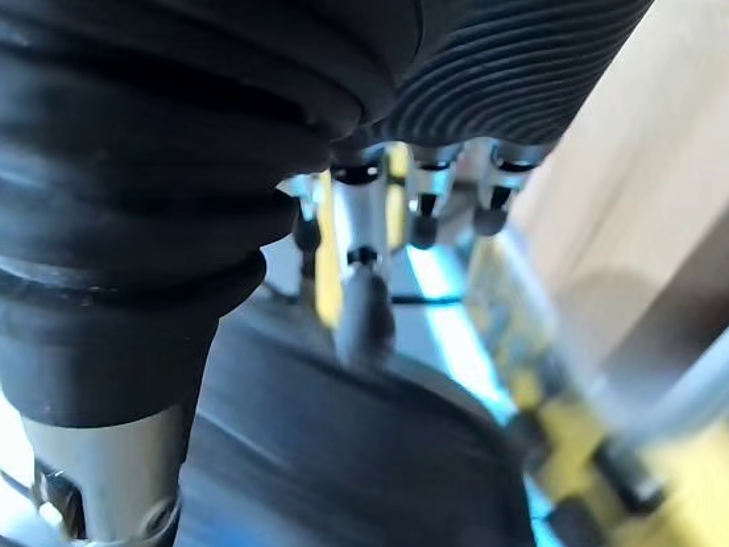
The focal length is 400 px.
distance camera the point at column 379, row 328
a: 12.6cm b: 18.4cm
a
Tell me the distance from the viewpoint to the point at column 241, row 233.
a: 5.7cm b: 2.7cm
a
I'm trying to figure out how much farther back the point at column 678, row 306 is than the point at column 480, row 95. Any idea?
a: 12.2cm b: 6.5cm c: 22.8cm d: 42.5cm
c
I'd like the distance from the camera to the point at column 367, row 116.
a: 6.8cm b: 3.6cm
a
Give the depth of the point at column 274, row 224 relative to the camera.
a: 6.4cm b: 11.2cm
a
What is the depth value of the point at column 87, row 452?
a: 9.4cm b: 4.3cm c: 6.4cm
c
